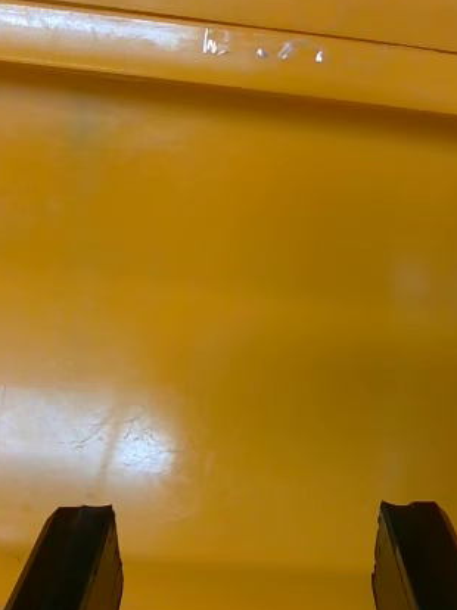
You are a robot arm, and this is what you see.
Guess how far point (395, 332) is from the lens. Its depth is about 247 mm.
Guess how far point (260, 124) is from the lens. Its depth is about 212 mm.
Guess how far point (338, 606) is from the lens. Its depth is about 311 mm.
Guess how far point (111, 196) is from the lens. Its depth is about 225 mm.
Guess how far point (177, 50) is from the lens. Its depth is about 145 mm.
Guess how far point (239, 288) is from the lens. Its depth is about 240 mm.
